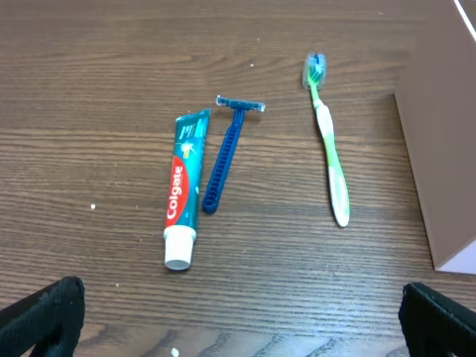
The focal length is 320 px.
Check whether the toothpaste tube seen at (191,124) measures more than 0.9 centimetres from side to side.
yes
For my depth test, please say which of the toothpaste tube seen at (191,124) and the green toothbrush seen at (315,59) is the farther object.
green toothbrush
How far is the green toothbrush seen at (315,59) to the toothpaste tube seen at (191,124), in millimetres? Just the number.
141
